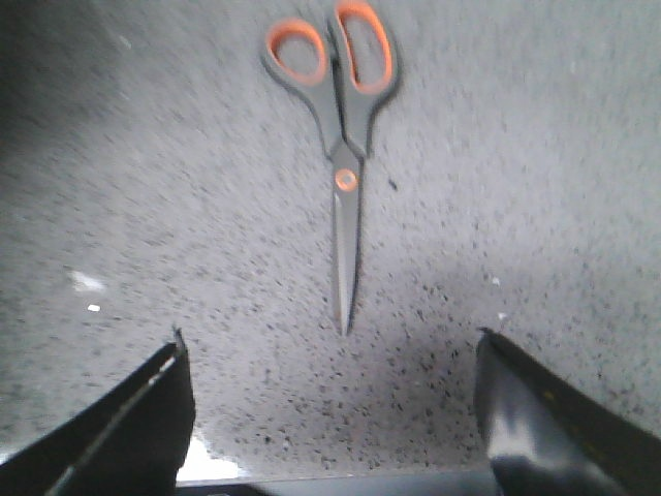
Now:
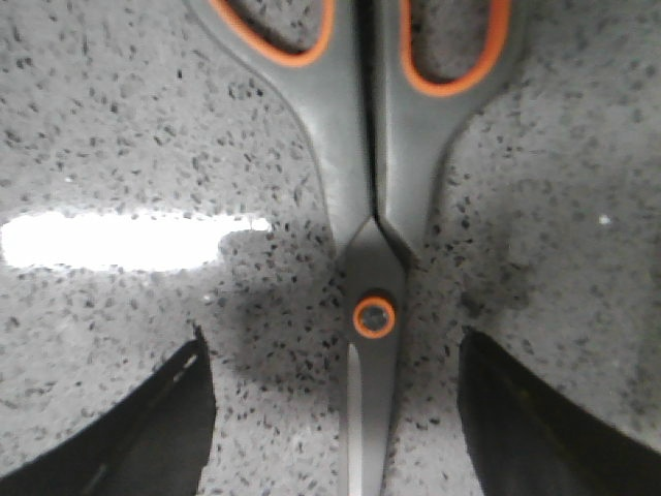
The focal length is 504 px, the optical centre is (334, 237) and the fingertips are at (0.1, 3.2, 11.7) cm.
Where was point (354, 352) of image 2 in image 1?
[337, 197]
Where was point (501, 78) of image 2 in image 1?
[392, 85]
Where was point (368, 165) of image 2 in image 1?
[340, 118]
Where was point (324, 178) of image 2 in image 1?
[321, 123]
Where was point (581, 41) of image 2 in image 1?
[423, 81]
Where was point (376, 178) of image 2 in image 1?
[344, 123]
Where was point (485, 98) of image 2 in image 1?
[387, 94]
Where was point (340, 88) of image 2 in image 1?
[327, 90]
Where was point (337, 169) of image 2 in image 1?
[326, 118]
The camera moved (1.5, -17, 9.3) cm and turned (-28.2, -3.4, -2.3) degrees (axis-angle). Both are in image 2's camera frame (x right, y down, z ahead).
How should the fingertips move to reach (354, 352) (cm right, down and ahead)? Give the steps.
Same point in image 1: (337, 197)
Lens distortion: small
Corrected for the turn = (337, 197) rotated by (28.2, 3.4, 2.3) degrees = (379, -87)
Parallax in y = -87 - 352 = -439 px
Pixels from centre = -87 - 237 = -324 px
Depth = (focal length * move down - pixels from centre * move ahead) / parallax = (504 * (-17) - (-324) * 9.3) / (-439) = (-8568 - (-3013.2)) / (-439) = -5554.8 / (-439) = 12.7 cm
Right of the camera = (x - centre x) * depth / focal length = (354 - 334) * 12.7 / 504 = 0.5 cm
Down from the camera = (y - centre y) * depth / focal length = (352 - 237) * 12.7 / 504 = 2.9 cm
From the fingertips = (right, down, depth) - fingertips = (0.5, 2.9, 12.7) - (0.1, 3.2, 11.7) = (0.4, -0.3, 1.0) cm
Would the fingertips close on that exact spot? maybe
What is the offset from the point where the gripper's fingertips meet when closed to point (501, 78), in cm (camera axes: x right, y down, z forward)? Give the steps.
Same point in image 1: (392, 85)
Lens distortion: small
Corrected for the turn = (392, 85) rotated by (28.2, 3.4, 2.3) degrees = (464, -266)
Parallax in y = -266 - 78 = -344 px
Pixels from centre = -266 - 237 = -503 px
Depth = (focal length * move down - pixels from centre * move ahead) / parallax = (504 * (-17) - (-503) * 9.3) / (-344) = (-8568 - (-4677.9)) / (-344) = -3890.1 / (-344) = 11.3 cm
Right of the camera = (x - centre x) * depth / focal length = (501 - 334) * 11.3 / 504 = 3.7 cm
Down from the camera = (y - centre y) * depth / focal length = (78 - 237) * 11.3 / 504 = -3.6 cm
From the fingertips = (right, down, depth) - fingertips = (3.7, -3.6, 11.3) - (0.1, 3.2, 11.7) = (3.6, -6.8, -0.4) cm
Would the fingertips close on that exact spot? no
